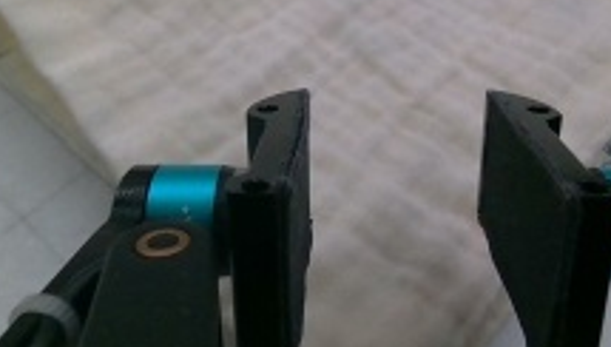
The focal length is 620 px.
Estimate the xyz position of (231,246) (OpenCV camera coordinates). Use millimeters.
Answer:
(-8, 8, 73)

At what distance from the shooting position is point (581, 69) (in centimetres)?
16.4

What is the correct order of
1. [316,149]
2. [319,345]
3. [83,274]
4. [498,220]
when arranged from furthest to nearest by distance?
[316,149], [319,345], [498,220], [83,274]

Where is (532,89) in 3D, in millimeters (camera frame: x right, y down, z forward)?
(60, -22, 158)

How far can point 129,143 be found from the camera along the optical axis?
0.13 m

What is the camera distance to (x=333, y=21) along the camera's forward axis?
163 mm

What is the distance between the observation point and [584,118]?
15.6 centimetres

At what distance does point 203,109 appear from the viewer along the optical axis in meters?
0.14

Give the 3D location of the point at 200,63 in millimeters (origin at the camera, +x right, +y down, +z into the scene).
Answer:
(-25, -26, 148)

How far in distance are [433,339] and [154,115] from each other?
0.07 meters

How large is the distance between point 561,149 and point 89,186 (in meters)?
0.10

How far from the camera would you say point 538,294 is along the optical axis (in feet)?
0.26

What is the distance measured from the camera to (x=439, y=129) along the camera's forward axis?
14.9 cm

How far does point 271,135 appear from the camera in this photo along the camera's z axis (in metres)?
0.09

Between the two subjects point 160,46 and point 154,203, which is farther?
point 160,46

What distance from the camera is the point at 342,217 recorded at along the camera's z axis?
0.14 metres

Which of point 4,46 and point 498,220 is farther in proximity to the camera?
point 4,46

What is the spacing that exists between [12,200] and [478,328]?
98 millimetres

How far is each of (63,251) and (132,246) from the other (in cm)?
6.4

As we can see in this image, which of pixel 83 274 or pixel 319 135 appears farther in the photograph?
pixel 319 135

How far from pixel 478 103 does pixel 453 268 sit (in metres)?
0.05

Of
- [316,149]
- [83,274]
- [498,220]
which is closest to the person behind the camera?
[83,274]

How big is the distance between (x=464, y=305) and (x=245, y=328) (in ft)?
0.22
